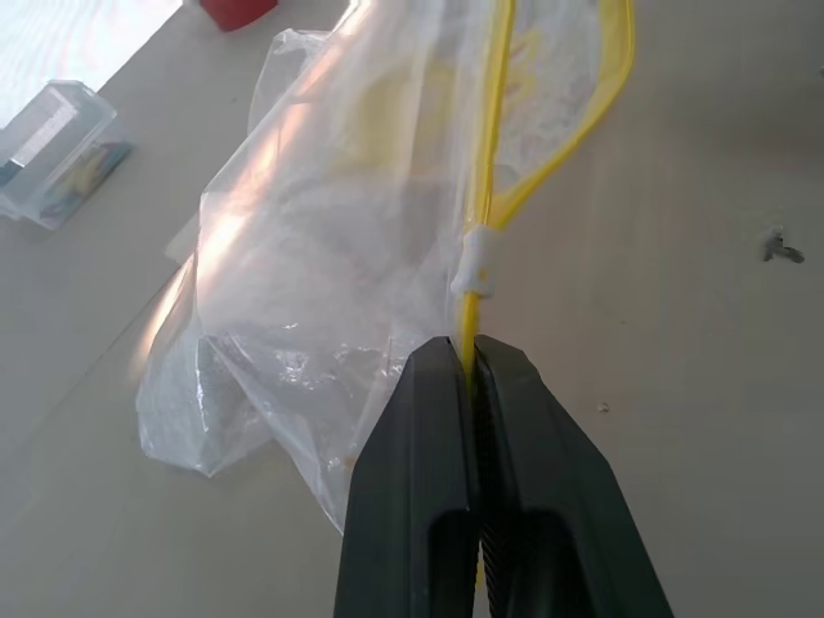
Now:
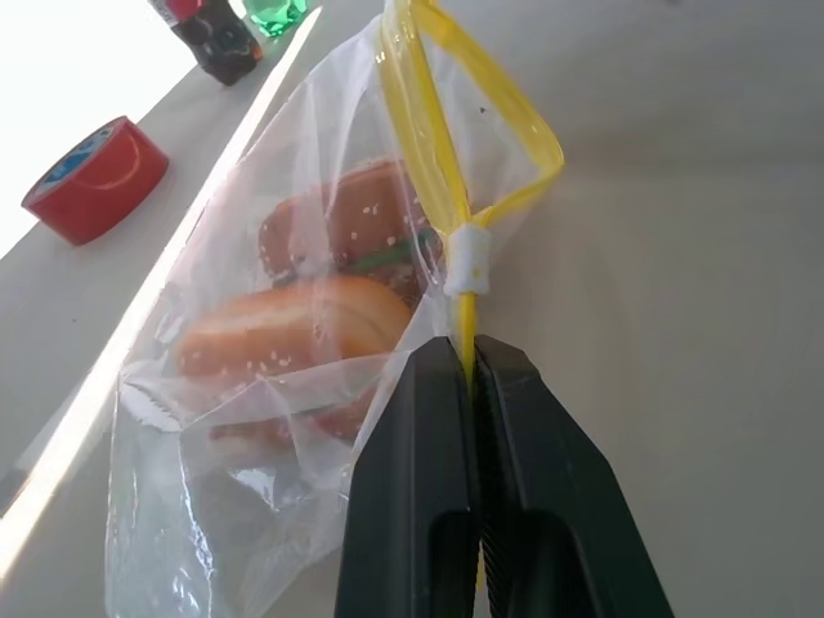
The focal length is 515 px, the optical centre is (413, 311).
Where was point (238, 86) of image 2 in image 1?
out of view
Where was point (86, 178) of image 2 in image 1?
out of view
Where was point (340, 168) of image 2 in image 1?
out of view
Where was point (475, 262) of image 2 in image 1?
moved
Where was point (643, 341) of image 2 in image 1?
out of view
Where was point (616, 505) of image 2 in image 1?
on the gripper
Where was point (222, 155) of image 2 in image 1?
out of view
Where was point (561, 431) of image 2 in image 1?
on the gripper
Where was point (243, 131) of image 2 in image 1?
out of view
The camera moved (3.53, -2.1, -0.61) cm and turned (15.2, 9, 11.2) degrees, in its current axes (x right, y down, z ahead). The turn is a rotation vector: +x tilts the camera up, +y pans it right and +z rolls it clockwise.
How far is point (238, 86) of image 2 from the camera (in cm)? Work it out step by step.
Same point in image 1: out of view, so can't triangulate
Depth ≈ 54.1 cm
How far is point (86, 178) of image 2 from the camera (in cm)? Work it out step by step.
Same point in image 1: out of view, so can't triangulate
Depth ≈ 41.2 cm
